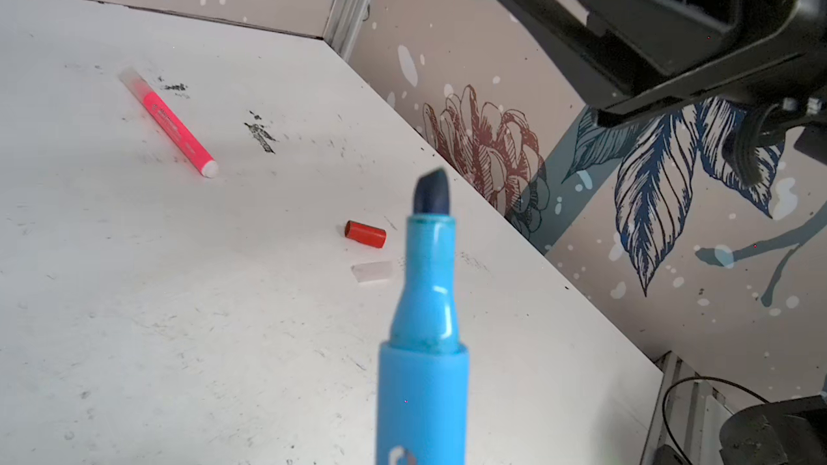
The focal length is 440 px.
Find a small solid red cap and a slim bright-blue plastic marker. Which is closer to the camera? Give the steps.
Small solid red cap: at (367, 235), depth: about 42.7 cm
Slim bright-blue plastic marker: at (423, 357), depth: about 6.2 cm
Compare the depths: 6.2 < 42.7
Closer: slim bright-blue plastic marker
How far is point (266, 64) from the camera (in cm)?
57.6
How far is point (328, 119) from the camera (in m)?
0.562
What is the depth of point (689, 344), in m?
0.610
